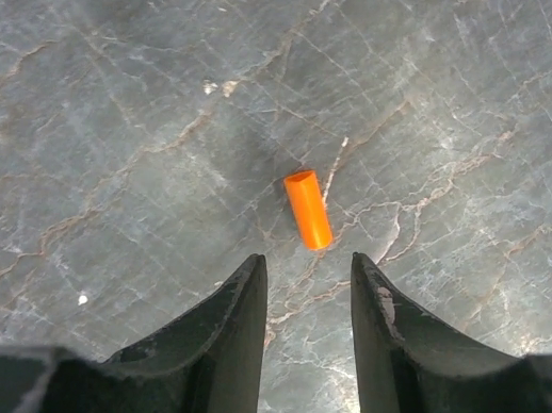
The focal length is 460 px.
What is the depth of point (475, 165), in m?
0.190
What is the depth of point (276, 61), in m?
0.171
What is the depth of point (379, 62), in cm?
17.4
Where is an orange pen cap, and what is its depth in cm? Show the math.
Pixel: (302, 185)
Endpoints: (298, 173), (319, 248)
Size in the image = √((319 - 298)² + (248 - 173)²) = 78 px
Physical size ≈ 3.2 cm
Distance = focal length × physical size / size in the image = 460 × 3.2 / 78 = 18.9 cm
